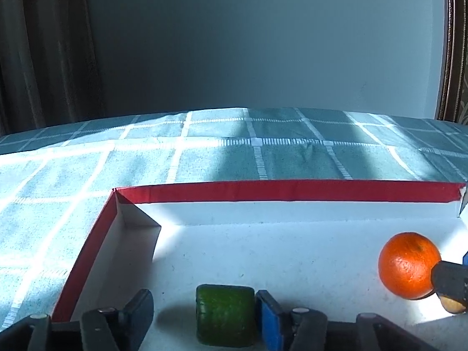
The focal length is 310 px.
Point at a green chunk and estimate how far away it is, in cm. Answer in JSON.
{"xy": [226, 309], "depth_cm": 13.4}
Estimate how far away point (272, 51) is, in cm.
88.4
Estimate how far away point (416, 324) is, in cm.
14.8
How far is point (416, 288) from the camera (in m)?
0.15
